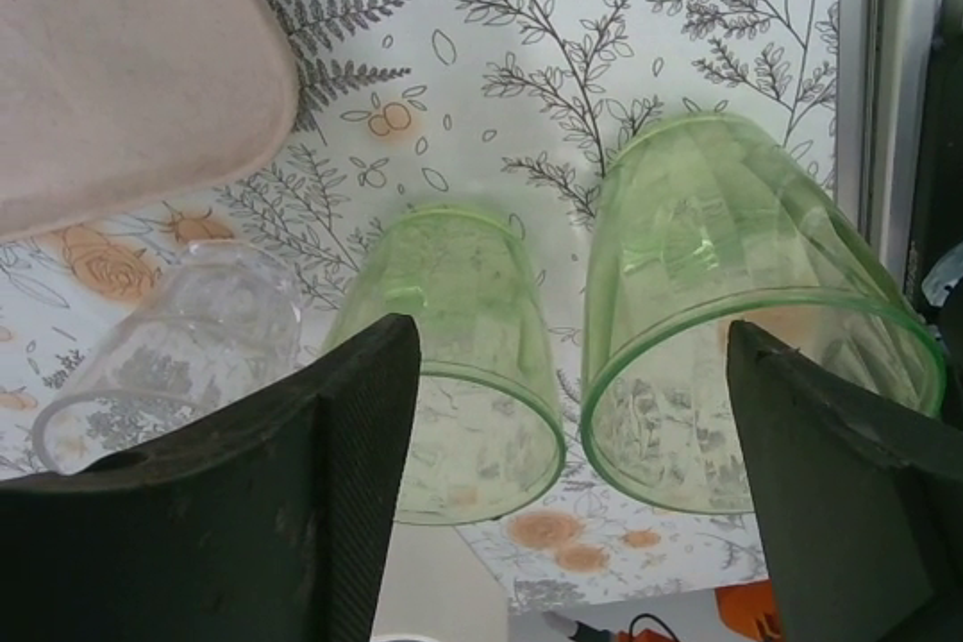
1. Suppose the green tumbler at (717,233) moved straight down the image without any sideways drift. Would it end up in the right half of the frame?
yes
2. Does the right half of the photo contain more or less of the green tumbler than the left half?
more
